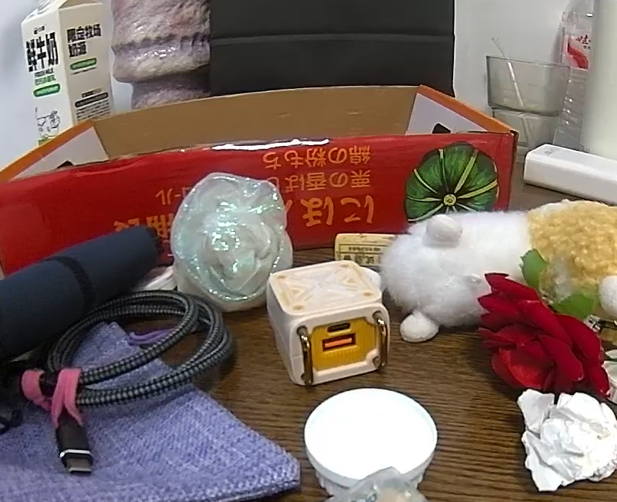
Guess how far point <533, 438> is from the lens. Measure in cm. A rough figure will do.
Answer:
~15 cm
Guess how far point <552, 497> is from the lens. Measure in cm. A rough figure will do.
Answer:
~14 cm
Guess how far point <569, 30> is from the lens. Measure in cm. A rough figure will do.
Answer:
~50 cm
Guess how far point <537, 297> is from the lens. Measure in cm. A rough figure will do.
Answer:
~17 cm
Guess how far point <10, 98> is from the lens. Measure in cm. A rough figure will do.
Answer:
~79 cm
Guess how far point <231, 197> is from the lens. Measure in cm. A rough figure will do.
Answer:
~24 cm
